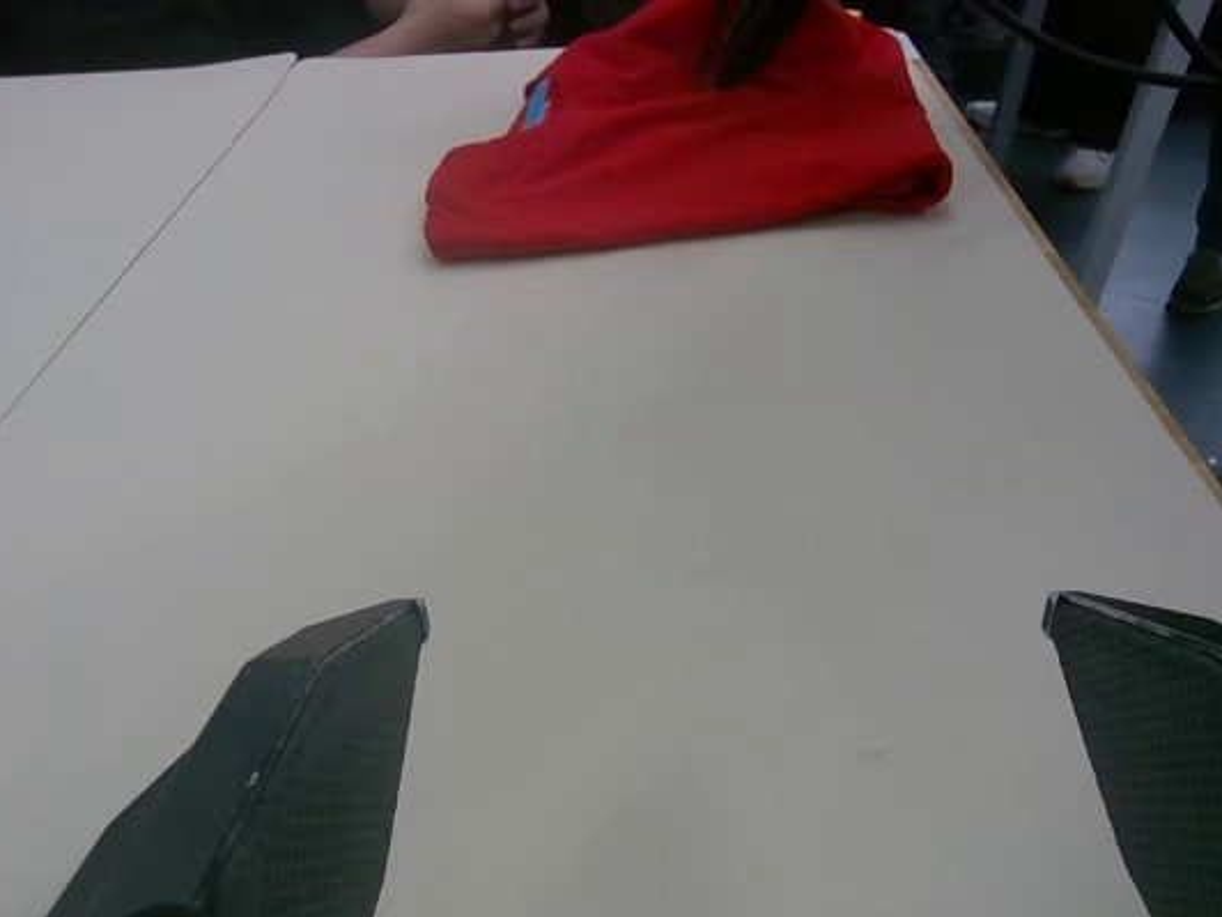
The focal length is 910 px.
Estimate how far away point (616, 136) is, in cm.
42.8
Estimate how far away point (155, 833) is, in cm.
5.9
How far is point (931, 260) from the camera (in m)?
0.376
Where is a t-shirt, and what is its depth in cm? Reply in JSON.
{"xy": [683, 139], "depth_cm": 42.7}
